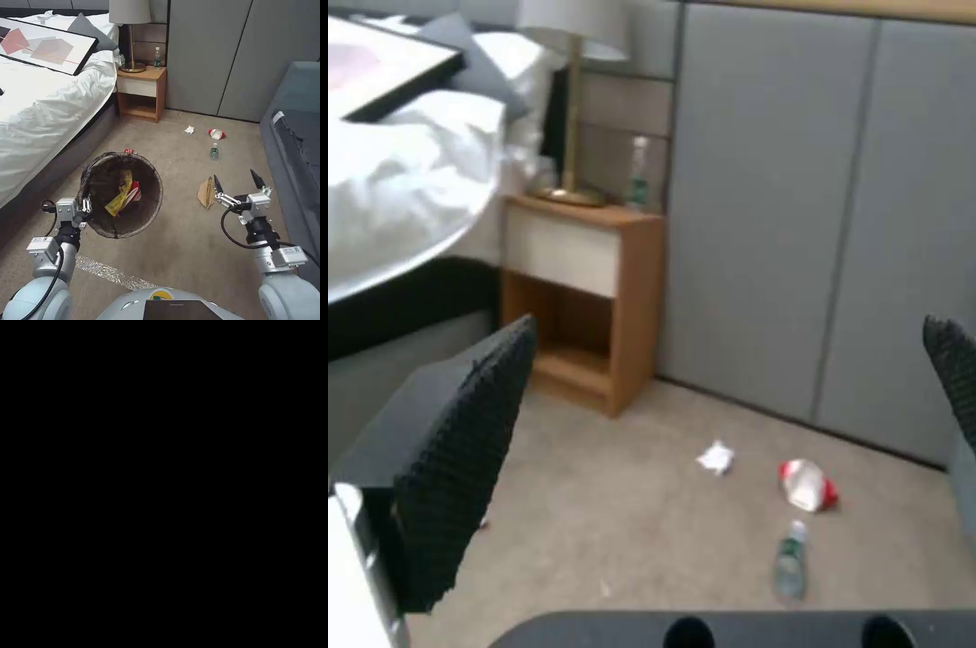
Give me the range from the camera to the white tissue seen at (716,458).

about 114.3 cm

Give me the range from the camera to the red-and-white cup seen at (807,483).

about 101.4 cm

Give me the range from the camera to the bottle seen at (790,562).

about 79.1 cm

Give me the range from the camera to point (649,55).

about 133.6 cm

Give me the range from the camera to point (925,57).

about 102.7 cm

